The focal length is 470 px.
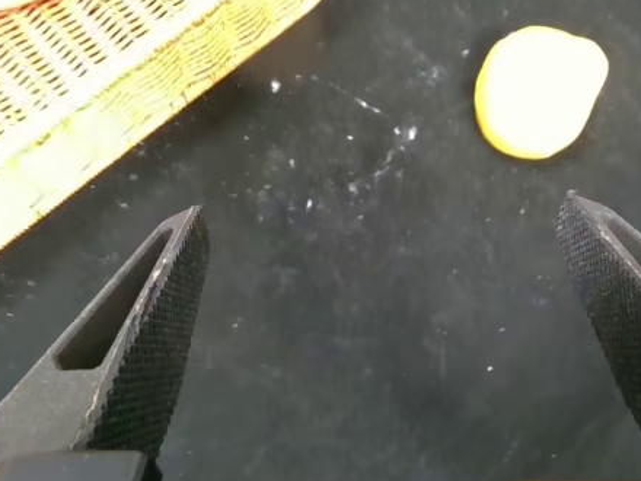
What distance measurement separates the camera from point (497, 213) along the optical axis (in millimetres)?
284

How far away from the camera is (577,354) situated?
0.886 ft

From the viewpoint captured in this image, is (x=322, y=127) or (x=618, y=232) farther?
(x=322, y=127)

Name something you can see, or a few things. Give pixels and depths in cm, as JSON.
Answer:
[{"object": "pear", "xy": [539, 92], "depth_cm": 25.1}]

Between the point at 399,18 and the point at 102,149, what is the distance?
20.3 centimetres

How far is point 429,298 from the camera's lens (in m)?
0.28

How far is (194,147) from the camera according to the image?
11.37 inches

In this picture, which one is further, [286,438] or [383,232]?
[383,232]

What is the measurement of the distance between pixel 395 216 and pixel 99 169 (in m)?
0.18

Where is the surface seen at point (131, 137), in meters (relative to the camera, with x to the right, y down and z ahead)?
(-0.109, -0.060, 0.277)

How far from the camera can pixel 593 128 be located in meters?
0.29

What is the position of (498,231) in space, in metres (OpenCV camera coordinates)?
(0.110, -0.006, 0.283)

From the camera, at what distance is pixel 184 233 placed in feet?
0.36

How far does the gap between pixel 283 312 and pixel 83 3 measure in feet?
0.74

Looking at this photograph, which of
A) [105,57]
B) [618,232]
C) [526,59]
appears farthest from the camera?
[105,57]

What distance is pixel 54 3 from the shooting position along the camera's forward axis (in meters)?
0.29

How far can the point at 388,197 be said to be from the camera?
28.5 cm

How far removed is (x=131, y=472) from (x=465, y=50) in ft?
1.02
